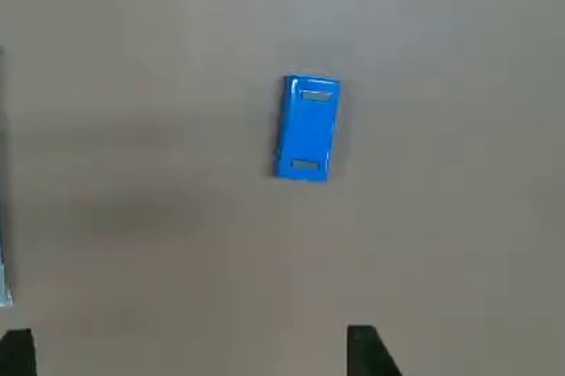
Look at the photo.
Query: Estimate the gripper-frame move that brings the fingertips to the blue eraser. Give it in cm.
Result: 9.3 to the right, 2.5 up, 39.6 forward
